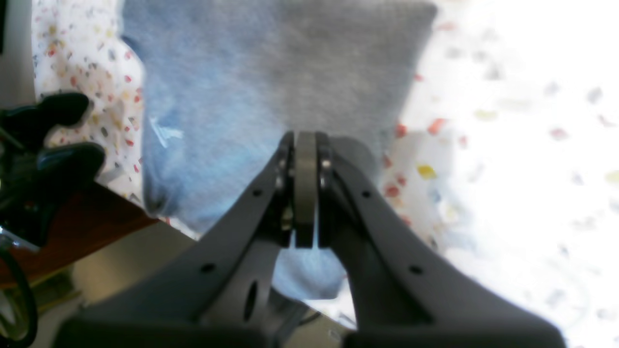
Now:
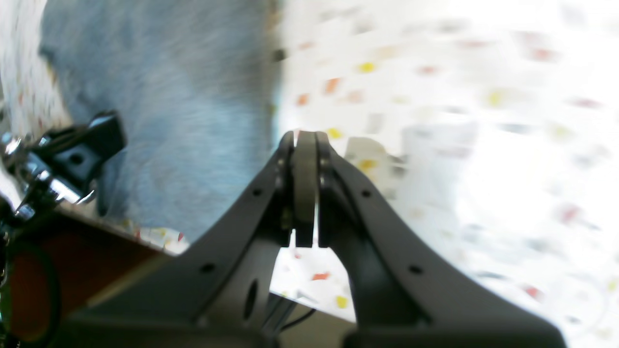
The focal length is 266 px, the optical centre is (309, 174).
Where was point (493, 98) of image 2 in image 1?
out of view
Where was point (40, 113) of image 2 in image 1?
[75, 73]
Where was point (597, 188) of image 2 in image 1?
out of view
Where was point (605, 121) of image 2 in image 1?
out of view
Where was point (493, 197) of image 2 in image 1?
[587, 271]
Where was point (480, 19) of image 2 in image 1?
out of view
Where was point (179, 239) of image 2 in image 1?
hidden
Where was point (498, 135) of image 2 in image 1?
[613, 213]
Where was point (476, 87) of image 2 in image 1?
[605, 161]
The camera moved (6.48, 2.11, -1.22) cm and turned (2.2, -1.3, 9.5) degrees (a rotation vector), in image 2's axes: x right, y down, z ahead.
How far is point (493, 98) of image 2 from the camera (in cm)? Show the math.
Same point in image 1: out of view, so can't triangulate
Depth by eye: about 14.6 cm
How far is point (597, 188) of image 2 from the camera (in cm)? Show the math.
Same point in image 1: out of view, so can't triangulate
Depth by eye: about 13.9 cm
